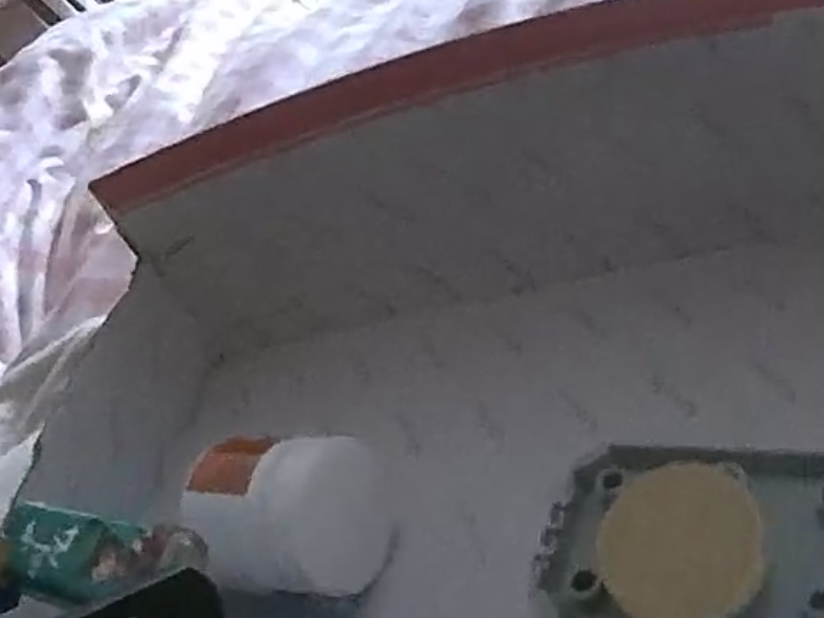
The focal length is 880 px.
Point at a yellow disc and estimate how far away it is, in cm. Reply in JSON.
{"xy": [679, 543], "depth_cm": 15.6}
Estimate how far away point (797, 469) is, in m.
0.171
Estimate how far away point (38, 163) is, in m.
0.612
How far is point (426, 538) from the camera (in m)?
0.233
